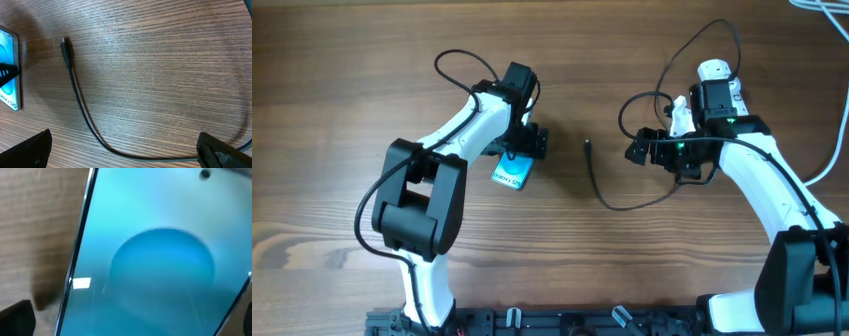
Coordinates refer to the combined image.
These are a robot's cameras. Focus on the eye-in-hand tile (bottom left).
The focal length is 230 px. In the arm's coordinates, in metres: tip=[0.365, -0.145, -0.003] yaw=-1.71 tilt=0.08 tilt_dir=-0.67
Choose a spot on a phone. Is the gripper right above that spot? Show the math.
Phone: at (164, 267)
Spot straight below the gripper: (141, 310)
Error right in the image ≈ 0.008 m
Error up in the image ≈ 0.021 m
Image right, in the arm's axes = (cos(yaw), sin(yaw)) = (cos(-1.71), sin(-1.71)) = (-0.139, -0.990)
Image up, in the arm's axes = (-sin(yaw), cos(yaw)) = (0.990, -0.139)
Move = error right × image right + error up × image up = 0.008 × (-0.139, -0.990) + 0.021 × (0.990, -0.139) = (0.020, -0.011) m
Goal = tip + move = (0.365, -0.145) + (0.020, -0.011) = (0.385, -0.156) m
Length of the move = √(0.020² + (-0.011)²) = 0.023 m
Lined up (within 0.02 m)? 0.023 ≥ 0.02, so no
